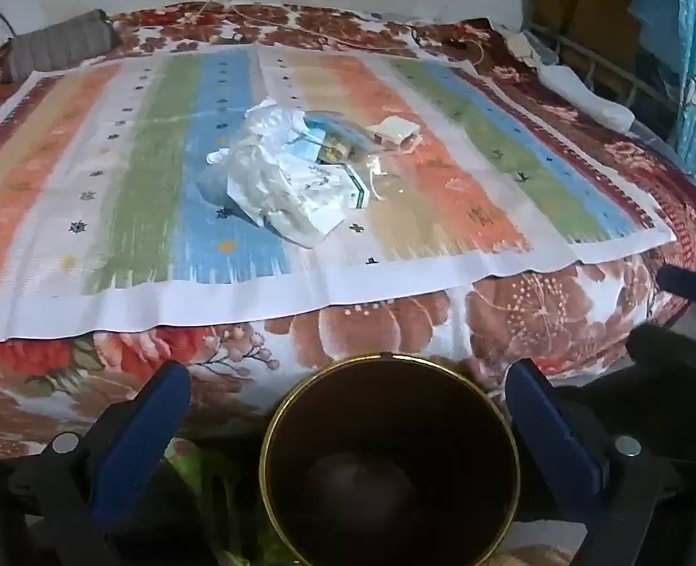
the surface at [368, 183] or the surface at [211, 308] nearer camera ... the surface at [211, 308]
lens-to-surface at [365, 532] distance ... 44 centimetres
camera depth of the surface at [547, 191] ... 58 centimetres
viewer distance to the surface at [558, 199] ... 57 centimetres
shallower of the surface at [144, 32] and the surface at [245, 217] ... the surface at [245, 217]
the surface at [558, 199] ↔ the surface at [368, 183] distance ... 33 centimetres
est. distance the surface at [365, 532] to the surface at [245, 217] ... 43 centimetres
